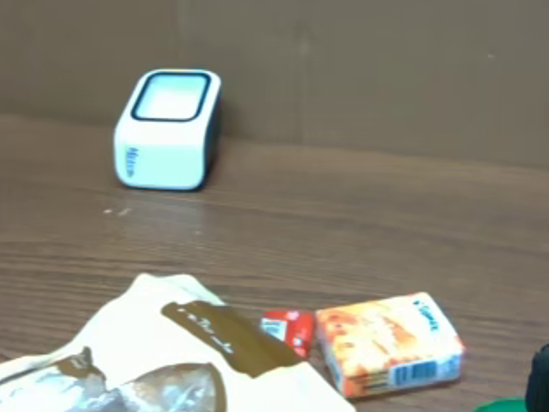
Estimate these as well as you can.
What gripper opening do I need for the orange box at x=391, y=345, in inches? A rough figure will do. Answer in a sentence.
The orange box at x=391, y=345 has a width of 2 in.
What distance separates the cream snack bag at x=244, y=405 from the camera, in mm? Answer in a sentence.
The estimated depth of the cream snack bag at x=244, y=405 from the camera is 280 mm.
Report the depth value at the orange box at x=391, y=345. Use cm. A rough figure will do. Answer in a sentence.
Looking through the camera, the orange box at x=391, y=345 is about 32 cm away.
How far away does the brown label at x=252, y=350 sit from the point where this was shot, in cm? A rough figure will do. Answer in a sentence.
In camera coordinates, the brown label at x=252, y=350 has a depth of 32 cm.
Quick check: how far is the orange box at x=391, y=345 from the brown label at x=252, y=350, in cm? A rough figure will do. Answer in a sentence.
The segment joining the orange box at x=391, y=345 and the brown label at x=252, y=350 has a length of 8 cm.
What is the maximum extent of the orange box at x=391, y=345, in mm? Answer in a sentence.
Along its longest axis, the orange box at x=391, y=345 measures 78 mm.
